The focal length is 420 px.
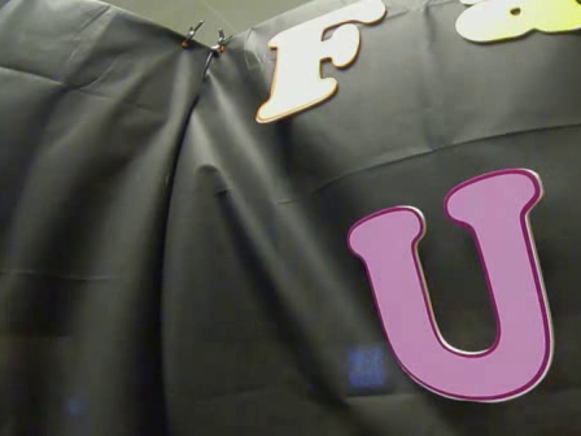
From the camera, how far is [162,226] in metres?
0.738

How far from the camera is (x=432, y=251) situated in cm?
52.3

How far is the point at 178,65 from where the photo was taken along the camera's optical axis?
38.23 inches

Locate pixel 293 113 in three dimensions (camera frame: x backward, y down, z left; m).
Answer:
(-0.753, -0.218, 0.007)

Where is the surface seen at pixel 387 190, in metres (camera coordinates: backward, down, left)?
(-0.591, -0.047, -0.136)

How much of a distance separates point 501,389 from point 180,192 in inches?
25.73

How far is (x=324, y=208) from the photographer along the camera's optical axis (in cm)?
65.1

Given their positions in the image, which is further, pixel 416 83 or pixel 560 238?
pixel 416 83

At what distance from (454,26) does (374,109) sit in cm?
22.0

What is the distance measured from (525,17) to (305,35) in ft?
1.398

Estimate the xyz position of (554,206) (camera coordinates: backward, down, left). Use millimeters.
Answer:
(-420, -28, -303)

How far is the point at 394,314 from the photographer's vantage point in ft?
1.778

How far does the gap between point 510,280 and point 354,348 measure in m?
0.263

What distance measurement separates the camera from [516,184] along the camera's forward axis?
41.2 centimetres

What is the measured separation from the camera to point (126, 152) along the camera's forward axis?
775 millimetres

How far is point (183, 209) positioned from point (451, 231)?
1.545ft

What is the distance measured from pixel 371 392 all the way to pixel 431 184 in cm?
35.5

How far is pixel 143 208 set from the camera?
0.732m

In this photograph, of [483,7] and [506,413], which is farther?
[483,7]

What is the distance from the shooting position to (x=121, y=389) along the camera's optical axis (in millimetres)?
556
